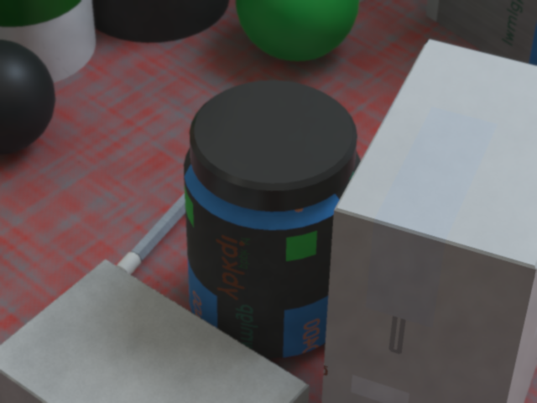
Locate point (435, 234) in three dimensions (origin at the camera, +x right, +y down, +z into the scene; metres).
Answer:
(0.052, 0.010, 0.406)

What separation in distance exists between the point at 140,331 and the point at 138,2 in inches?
9.18

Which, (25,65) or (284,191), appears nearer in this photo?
(284,191)

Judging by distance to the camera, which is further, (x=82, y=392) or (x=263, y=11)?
(x=263, y=11)

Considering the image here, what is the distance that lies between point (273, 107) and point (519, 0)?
0.703ft

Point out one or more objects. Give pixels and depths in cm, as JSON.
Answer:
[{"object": "jar", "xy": [266, 211], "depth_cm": 50.6}]

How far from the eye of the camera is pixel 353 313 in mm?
443

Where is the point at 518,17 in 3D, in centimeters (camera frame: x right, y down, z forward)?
(13.2, -9.7, 69.2)

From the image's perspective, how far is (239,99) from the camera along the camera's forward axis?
1.745 feet

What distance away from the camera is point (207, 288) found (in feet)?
1.792

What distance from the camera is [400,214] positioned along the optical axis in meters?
0.412

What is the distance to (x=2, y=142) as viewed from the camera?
24.94 inches

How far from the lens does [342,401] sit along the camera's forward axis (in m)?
0.476

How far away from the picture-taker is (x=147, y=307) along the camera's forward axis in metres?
0.553

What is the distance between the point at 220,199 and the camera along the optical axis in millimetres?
512

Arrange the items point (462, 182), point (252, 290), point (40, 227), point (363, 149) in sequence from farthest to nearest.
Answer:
point (363, 149) > point (40, 227) > point (252, 290) > point (462, 182)

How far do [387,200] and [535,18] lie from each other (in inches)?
11.79

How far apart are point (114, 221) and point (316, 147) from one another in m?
0.151
